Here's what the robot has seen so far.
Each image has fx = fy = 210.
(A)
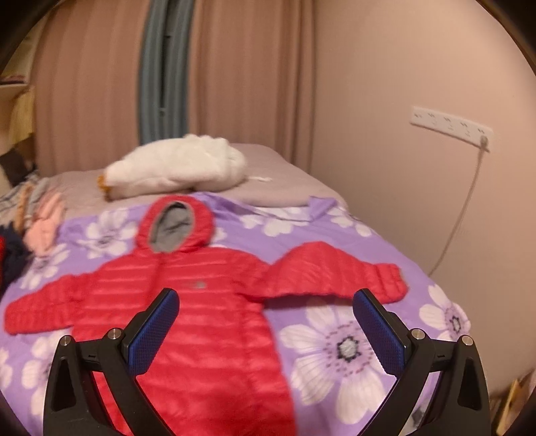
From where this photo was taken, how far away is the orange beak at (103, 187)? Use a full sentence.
The orange beak at (103, 187) lies at roughly 62.1 centimetres from the camera.
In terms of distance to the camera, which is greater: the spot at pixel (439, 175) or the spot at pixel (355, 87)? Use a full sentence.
Of the pair the spot at pixel (439, 175) and the spot at pixel (355, 87), the one farther out is the spot at pixel (355, 87).
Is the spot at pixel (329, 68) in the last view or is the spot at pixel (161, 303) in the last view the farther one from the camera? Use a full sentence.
In terms of distance to the camera, between the spot at pixel (329, 68) in the last view and the spot at pixel (161, 303) in the last view the larger belongs to the spot at pixel (329, 68) in the last view.
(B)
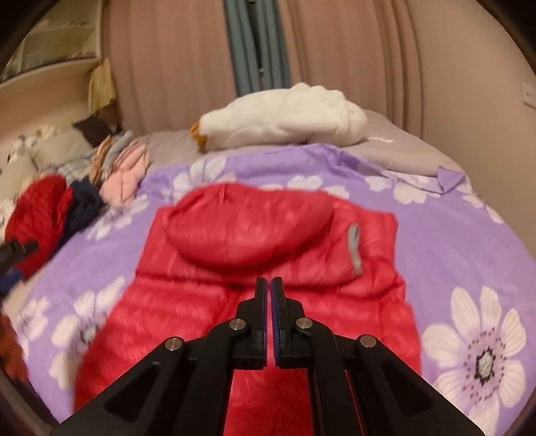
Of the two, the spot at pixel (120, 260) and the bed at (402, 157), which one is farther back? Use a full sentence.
Seen from the camera, of the spot at pixel (120, 260) and the bed at (402, 157) the further one is the bed at (402, 157).
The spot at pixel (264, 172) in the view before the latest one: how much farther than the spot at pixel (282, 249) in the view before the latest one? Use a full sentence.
The front-to-back separation from the spot at pixel (282, 249) in the view before the latest one back to the spot at pixel (264, 172) in the view before the latest one is 36.5 centimetres.
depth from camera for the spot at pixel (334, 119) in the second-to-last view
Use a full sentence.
The spot at pixel (334, 119) in the second-to-last view has a depth from the camera of 122.8 centimetres.
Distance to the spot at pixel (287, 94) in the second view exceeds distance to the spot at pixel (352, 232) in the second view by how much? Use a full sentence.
With the spot at pixel (352, 232) in the second view set to zero depth, the spot at pixel (287, 94) in the second view sits at 31.2 centimetres.
